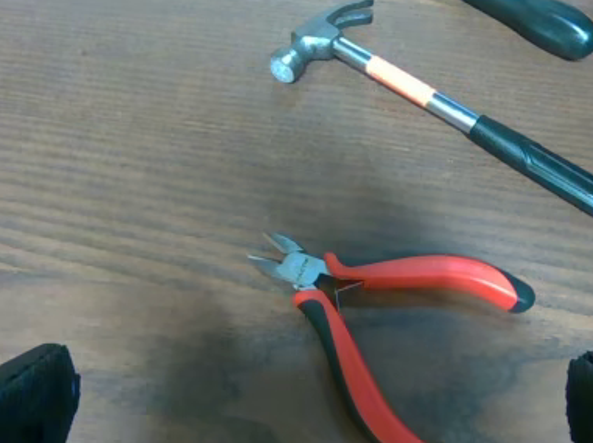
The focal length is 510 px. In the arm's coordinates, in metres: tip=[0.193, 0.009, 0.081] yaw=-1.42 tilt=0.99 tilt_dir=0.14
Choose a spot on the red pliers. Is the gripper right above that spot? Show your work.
Red pliers: pixel (461, 274)
Where the gripper would land: (315, 431)
Offset right in the picture: about 0.055 m
Offset up in the picture: about 0.054 m
Picture right, in the arm's axes = (cos(yaw), sin(yaw)) = (cos(-1.42), sin(-1.42)) = (0.150, -0.989)
Picture up, in the arm's axes = (-sin(yaw), cos(yaw)) = (0.989, 0.150)
Move = offset right * picture right + offset up * picture up = 0.055 * (0.150, -0.989) + 0.054 * (0.989, 0.150) = (0.062, -0.046) m
Target = tip + move = (0.193, 0.009) + (0.062, -0.046) = (0.255, -0.037) m
Distance to move = sqrt(0.062^2 + (-0.046)^2) = 0.077 m
Lined up (within 0.02 m)? 0.077 >= 0.02, so no
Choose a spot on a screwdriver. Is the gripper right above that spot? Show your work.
Screwdriver: pixel (550, 24)
Where the gripper would land: (315, 431)
Offset right in the picture: about 0.116 m
Offset up in the picture: about 0.190 m
Picture right, in the arm's axes = (cos(yaw), sin(yaw)) = (cos(-1.42), sin(-1.42)) = (0.150, -0.989)
Picture up, in the arm's axes = (-sin(yaw), cos(yaw)) = (0.989, 0.150)
Move = offset right * picture right + offset up * picture up = 0.116 * (0.150, -0.989) + 0.190 * (0.989, 0.150) = (0.205, -0.086) m
Target = tip + move = (0.193, 0.009) + (0.205, -0.086) = (0.398, -0.077) m
Distance to move = sqrt(0.205^2 + (-0.086)^2) = 0.222 m
Lined up (within 0.02 m)? 0.222 >= 0.02, so no
